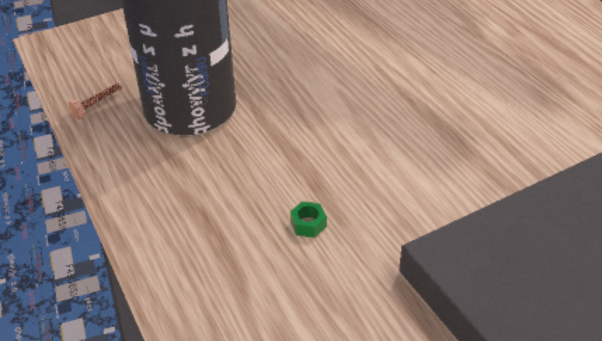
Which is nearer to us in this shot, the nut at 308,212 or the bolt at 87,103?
the nut
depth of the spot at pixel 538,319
around 15.5 in
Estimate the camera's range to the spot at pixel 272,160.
around 20.2 in
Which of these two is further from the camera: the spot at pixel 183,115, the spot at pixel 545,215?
the spot at pixel 183,115
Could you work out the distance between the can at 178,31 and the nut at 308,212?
around 5.3 in
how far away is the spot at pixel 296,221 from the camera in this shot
around 18.1 in
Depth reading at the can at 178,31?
around 18.4 in
